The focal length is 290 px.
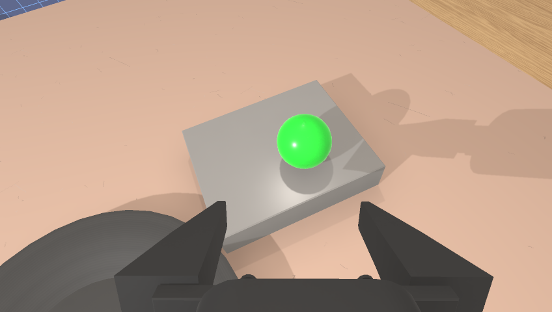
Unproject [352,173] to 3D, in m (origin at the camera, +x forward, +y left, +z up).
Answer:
(0.217, -0.057, -0.013)

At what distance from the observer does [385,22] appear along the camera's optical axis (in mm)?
368

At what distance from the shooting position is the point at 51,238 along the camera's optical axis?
22.1cm

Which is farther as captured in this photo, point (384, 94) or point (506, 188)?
point (384, 94)

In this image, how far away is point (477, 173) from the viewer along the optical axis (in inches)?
9.46

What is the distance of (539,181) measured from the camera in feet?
0.760

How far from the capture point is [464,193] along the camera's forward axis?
232mm

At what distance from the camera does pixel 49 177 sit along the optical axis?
0.280m

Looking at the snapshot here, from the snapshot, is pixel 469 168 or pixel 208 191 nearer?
pixel 208 191

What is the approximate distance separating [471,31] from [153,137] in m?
2.037

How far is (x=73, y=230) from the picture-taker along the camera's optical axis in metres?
0.223

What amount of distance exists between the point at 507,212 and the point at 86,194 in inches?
13.67

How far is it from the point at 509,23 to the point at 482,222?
2119 mm

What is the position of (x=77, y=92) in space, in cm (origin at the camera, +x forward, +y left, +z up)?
(34.7, 23.5, 7.5)

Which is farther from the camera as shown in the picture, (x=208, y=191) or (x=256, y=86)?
(x=256, y=86)

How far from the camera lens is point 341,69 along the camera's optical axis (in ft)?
1.071

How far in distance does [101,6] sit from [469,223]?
560 millimetres
